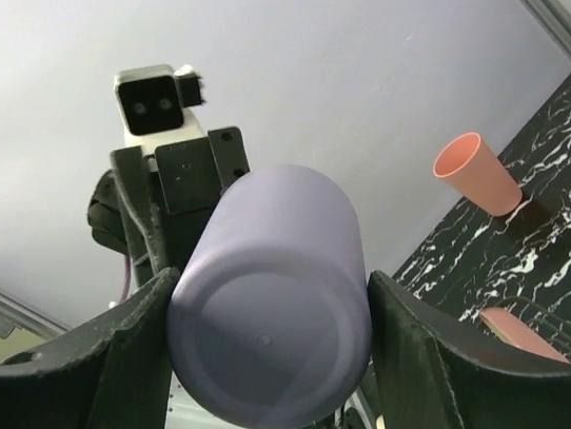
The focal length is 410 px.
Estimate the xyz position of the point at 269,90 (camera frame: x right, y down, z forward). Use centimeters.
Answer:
(-2.9, -21.6, 72.2)

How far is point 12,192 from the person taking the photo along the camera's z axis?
717 mm

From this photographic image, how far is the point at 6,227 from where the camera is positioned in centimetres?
73.2

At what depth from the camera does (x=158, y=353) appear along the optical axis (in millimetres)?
107

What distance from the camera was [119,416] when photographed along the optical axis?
0.082 m

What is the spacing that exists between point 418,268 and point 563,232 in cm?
25.8

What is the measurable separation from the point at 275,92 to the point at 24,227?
513 mm

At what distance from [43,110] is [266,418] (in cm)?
73.4

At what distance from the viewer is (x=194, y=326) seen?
0.365 ft

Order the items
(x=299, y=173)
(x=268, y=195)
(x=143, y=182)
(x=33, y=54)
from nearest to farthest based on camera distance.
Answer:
1. (x=268, y=195)
2. (x=299, y=173)
3. (x=143, y=182)
4. (x=33, y=54)

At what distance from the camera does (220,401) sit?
11.7 cm

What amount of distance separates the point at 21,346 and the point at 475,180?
2.900 feet

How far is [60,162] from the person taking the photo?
2.340ft

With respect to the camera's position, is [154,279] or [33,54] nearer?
[154,279]

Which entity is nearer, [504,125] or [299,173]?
[299,173]

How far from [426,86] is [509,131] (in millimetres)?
190

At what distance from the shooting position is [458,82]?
0.758 m

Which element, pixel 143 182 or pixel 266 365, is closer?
pixel 266 365

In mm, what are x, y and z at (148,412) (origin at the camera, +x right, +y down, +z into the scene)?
(-33, 48, 98)

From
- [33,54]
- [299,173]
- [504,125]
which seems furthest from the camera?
[504,125]

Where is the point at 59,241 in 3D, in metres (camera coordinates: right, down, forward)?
(-0.417, 0.050, 0.750)

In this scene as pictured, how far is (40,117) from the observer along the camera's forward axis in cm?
68.9

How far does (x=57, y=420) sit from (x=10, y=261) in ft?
2.758
